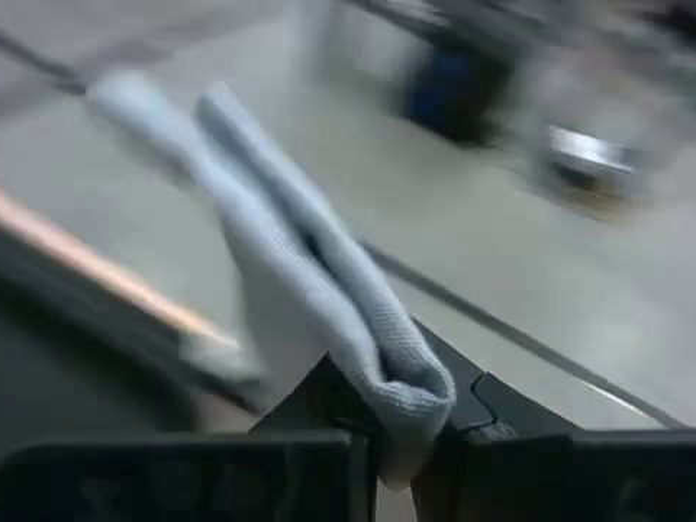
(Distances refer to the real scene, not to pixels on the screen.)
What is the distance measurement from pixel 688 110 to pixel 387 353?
6.841ft

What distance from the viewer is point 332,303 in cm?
8.0

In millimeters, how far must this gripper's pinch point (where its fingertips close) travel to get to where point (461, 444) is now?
48

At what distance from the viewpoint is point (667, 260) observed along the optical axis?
1676mm

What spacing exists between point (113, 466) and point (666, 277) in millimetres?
1917

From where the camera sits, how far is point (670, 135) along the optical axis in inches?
66.66

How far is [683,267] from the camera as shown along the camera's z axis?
1.680 meters

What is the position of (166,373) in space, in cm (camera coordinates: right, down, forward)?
(-11.1, 6.8, 28.7)

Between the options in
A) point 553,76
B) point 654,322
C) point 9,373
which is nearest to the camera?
point 9,373

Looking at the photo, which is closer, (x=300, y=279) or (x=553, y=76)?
(x=300, y=279)

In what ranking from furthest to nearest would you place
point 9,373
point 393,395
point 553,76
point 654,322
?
1. point 553,76
2. point 654,322
3. point 9,373
4. point 393,395

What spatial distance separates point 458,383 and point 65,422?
26.9 cm

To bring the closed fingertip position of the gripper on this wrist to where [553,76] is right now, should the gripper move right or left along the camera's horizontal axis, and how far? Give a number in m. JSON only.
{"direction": "right", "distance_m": 0.697}

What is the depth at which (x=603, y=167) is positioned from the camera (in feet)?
5.402

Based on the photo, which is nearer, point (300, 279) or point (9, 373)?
point (300, 279)

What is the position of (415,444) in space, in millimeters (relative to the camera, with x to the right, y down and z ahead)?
(10, 28, 73)

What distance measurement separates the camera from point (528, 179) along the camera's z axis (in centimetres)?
165.7

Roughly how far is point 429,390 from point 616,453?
4.0 centimetres

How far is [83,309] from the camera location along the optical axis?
28.7 centimetres

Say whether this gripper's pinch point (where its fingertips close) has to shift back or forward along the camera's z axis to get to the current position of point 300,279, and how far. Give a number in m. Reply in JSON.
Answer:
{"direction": "back", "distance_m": 0.027}

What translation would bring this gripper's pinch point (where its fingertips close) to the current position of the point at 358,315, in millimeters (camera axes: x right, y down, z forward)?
(-9, -9, -25)

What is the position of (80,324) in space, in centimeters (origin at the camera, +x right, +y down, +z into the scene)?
(-16.4, 3.9, 28.8)

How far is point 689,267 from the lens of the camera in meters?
1.690

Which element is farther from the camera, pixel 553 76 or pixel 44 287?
pixel 553 76

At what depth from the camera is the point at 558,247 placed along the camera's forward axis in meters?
1.484

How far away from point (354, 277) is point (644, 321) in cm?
161.8
